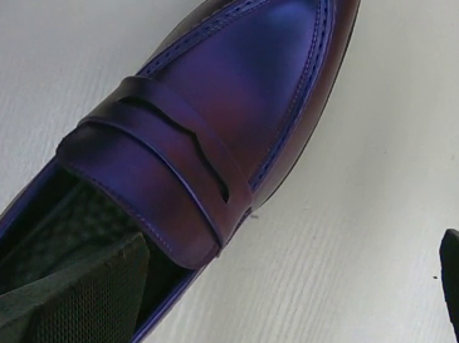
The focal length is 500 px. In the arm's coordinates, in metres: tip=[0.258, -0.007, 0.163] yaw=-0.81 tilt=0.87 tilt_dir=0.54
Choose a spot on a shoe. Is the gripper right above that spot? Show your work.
Shoe: at (200, 135)
Spot straight below the gripper: (245, 212)
Error right in the picture: about -0.021 m
Error up in the picture: about 0.037 m
Picture right, in the arm's axes = (cos(yaw), sin(yaw)) = (cos(-0.81), sin(-0.81)) = (0.689, -0.724)
Picture up, in the arm's axes = (-sin(yaw), cos(yaw)) = (0.724, 0.689)
Move = error right * picture right + error up * picture up = -0.021 * (0.689, -0.724) + 0.037 * (0.724, 0.689) = (0.012, 0.041) m
New position = tip + move = (0.258, -0.007) + (0.012, 0.041) = (0.270, 0.034) m
Distance to move = sqrt(0.012^2 + 0.041^2) = 0.043 m
Lined up (within 0.02 m)? 0.043 >= 0.02, so no
